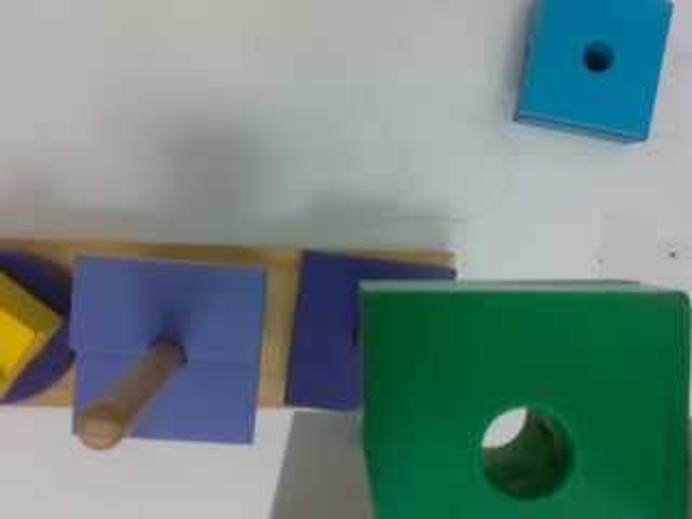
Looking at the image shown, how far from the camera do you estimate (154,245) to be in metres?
0.352

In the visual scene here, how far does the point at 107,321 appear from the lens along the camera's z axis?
10.77 inches

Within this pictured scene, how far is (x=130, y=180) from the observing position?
0.359 meters

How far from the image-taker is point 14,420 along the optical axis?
0.361 m

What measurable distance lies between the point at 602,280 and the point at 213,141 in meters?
0.230

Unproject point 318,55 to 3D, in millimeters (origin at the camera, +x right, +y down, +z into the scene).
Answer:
(-16, -111, 362)

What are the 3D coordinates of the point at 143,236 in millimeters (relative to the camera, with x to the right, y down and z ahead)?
(-110, -12, 360)

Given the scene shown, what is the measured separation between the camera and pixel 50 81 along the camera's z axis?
353mm

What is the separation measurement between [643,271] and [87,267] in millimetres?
295

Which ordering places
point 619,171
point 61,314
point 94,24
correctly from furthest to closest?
point 619,171 → point 94,24 → point 61,314

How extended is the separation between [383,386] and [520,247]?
0.316 m

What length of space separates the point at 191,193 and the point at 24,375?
12.2cm

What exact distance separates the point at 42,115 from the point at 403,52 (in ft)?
0.643

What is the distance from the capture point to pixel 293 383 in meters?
0.337

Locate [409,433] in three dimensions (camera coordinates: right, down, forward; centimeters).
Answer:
(0.6, 1.6, 6.2)

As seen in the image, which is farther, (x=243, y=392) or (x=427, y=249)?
(x=427, y=249)

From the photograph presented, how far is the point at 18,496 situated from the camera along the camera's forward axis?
1.193 feet

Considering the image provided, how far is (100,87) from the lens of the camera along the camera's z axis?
35.5 cm

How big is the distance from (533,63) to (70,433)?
0.316 m

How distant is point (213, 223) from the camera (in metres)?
0.363

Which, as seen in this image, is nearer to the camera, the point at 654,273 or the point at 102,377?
the point at 102,377

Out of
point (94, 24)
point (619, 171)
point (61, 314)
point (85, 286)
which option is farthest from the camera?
point (619, 171)

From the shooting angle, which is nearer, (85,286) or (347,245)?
(85,286)
